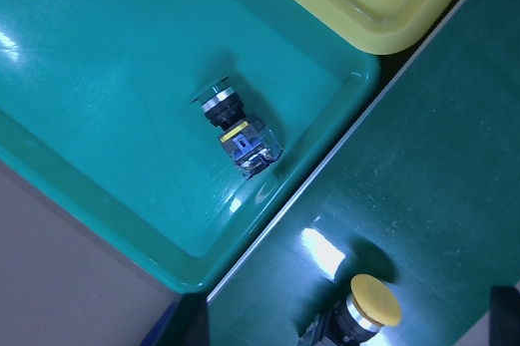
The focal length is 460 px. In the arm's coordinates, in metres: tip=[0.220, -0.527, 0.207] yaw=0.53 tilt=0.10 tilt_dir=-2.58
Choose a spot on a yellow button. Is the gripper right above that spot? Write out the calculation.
Yellow button: pixel (376, 302)
Going straight down, the gripper lands at: (352, 194)
Error right in the image ≈ 0.015 m
Error up in the image ≈ -0.064 m
Image right, in the arm's axes = (cos(yaw), sin(yaw)) = (cos(0.53), sin(0.53)) = (0.863, 0.506)
Image up, in the arm's axes = (-sin(yaw), cos(yaw)) = (-0.506, 0.863)
Move = error right × image right + error up × image up = 0.015 × (0.863, 0.506) + (-0.064) × (-0.506, 0.863) = (0.045, -0.048) m
Goal = tip + move = (0.220, -0.527) + (0.045, -0.048) = (0.265, -0.575) m
Length of the move = √(0.045² + (-0.048)²) = 0.066 m
Lined up (within 0.02 m)? 0.066 ≥ 0.02, so no
